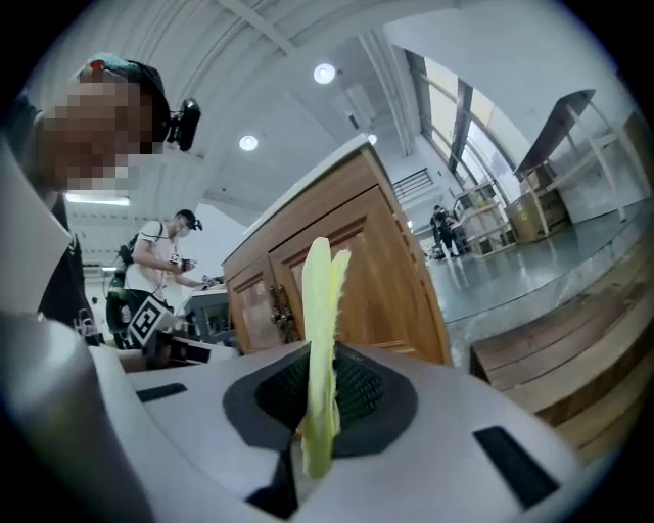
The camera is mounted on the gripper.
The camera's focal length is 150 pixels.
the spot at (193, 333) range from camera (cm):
113
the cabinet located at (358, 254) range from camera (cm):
24
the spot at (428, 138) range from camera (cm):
366
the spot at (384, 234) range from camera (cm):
21
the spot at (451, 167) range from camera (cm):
340
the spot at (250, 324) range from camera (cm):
42
